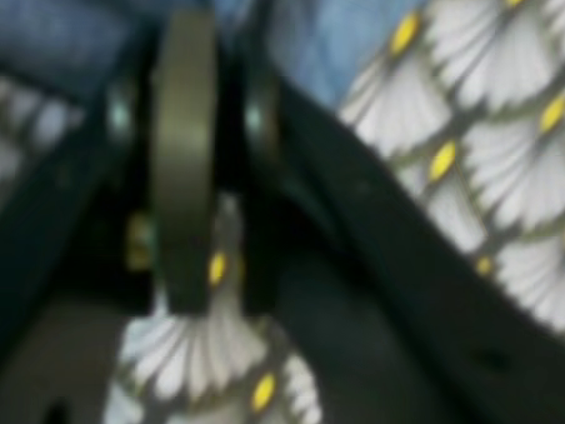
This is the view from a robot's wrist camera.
If I drew a straight line from the point at (484, 257) to the point at (413, 101), how long would it be? Report lengths in mm.
Answer: 41
Camera-to-point at (393, 375) range? Report lengths in mm.
Answer: 68
Estimate the distance that separates the point at (55, 280) and the point at (393, 375). Report lengths in mm.
Answer: 34
Calculate the distance from the point at (35, 299) to the point at (313, 198). Report lengths in mm.
Answer: 34
Along the viewing direction, how far away is the point at (366, 9)? Report lengths in mm.
Answer: 129
In this picture, how far from the camera is the point at (35, 299)? Report lengths in mm.
Answer: 64
Can you tell how far the point at (55, 280) is from the camera? Report lengths in mm.
Answer: 67
